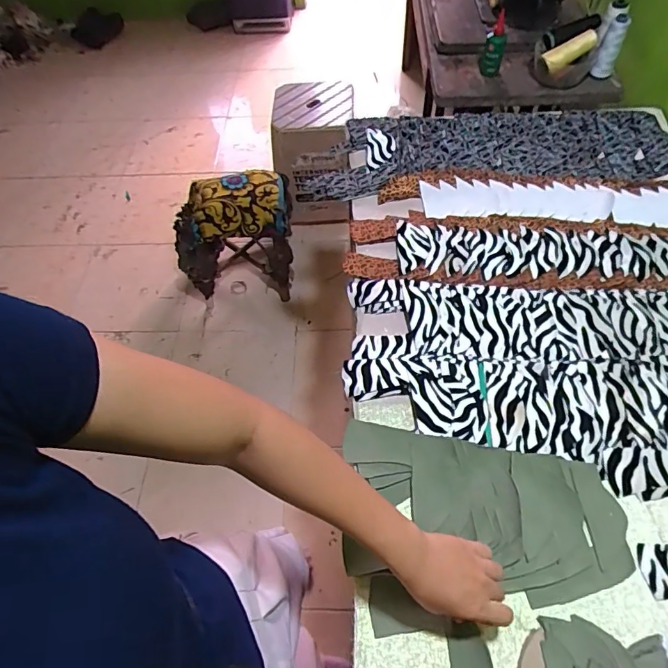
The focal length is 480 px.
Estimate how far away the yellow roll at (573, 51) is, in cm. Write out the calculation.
Edges: (544, 65), (598, 37)
True span ≈ 12.3 cm
Span in the image = √((598 − 544)² + (65 − 37)²) = 61 px
Depth = focal length × true span ÷ span in the image = 480 × 12.3 ÷ 61 = 96.8 cm
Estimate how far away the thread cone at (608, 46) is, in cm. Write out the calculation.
Edges: (625, 13), (598, 79)
True span ≈ 14.6 cm
Span in the image = √((625 − 598)² + (79 − 13)²) = 71 px
Depth = focal length × true span ÷ span in the image = 480 × 14.6 ÷ 71 = 98.7 cm
